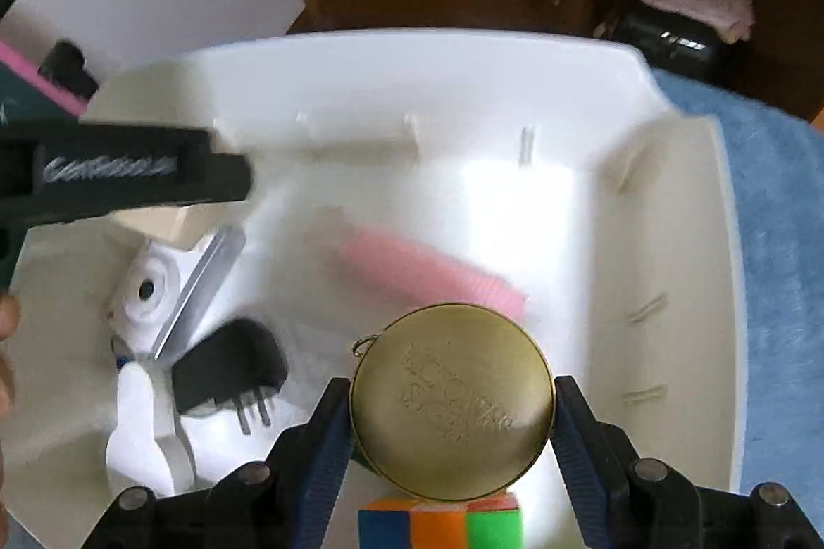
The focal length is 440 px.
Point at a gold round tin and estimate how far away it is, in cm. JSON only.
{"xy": [453, 401], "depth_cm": 10.0}
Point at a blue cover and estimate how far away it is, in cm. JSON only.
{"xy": [813, 395], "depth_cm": 16.7}
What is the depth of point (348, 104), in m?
0.19
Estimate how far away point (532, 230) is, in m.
0.21
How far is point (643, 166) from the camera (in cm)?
18.4
